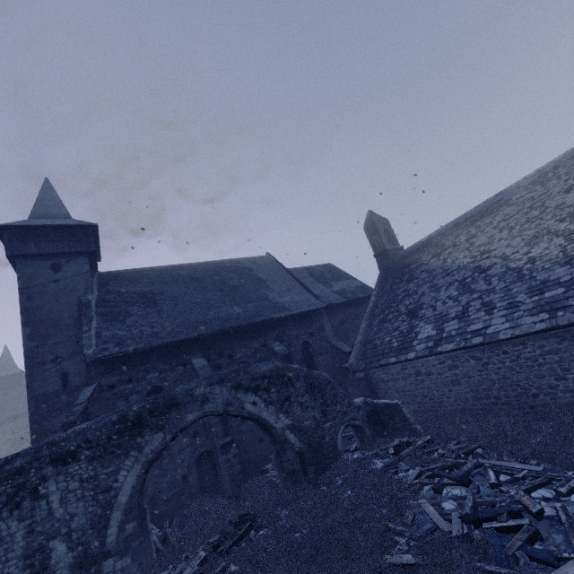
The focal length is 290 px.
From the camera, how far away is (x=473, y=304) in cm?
1202

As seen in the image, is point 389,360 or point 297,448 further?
point 389,360

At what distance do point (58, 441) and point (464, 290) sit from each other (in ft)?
51.9

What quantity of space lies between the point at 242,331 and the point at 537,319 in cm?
1275

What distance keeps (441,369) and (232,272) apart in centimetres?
1439

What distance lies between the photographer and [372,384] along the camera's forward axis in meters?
15.6

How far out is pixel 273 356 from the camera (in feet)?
52.3

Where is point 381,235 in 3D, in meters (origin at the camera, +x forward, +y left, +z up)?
(20.64, -6.80, 3.71)

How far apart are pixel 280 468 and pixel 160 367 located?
714 cm

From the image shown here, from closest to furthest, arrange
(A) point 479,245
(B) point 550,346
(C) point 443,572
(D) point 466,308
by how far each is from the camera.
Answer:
(C) point 443,572, (B) point 550,346, (D) point 466,308, (A) point 479,245

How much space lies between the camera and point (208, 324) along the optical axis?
51.1ft

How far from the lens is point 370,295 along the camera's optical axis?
2175 centimetres

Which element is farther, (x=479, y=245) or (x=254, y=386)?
(x=479, y=245)

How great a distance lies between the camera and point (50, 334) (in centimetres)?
1410

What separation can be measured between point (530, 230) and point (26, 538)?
62.9 ft

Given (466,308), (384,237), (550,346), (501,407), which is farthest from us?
(384,237)

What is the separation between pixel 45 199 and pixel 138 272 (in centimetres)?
685

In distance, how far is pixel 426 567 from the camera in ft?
16.8

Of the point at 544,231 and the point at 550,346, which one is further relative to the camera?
the point at 544,231

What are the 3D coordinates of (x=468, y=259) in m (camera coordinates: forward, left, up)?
(13.89, -8.79, 1.32)

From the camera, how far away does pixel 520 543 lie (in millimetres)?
5043

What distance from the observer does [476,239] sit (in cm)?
1427

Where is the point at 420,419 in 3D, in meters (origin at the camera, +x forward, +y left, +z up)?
(12.62, -5.86, -5.82)
